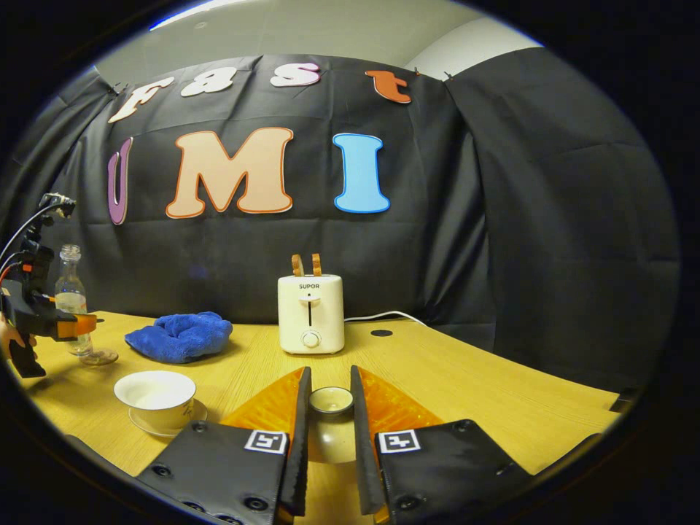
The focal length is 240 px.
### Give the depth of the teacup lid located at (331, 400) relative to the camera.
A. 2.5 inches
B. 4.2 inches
B. 4.2 inches

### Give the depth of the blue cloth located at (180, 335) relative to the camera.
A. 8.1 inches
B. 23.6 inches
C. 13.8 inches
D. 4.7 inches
C. 13.8 inches

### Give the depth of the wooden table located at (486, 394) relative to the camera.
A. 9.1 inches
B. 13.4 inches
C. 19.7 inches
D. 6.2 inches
A. 9.1 inches

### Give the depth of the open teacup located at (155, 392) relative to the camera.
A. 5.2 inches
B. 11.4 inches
A. 5.2 inches

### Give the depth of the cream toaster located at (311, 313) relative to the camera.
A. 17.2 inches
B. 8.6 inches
A. 17.2 inches

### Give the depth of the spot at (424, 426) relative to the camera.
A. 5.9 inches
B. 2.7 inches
B. 2.7 inches

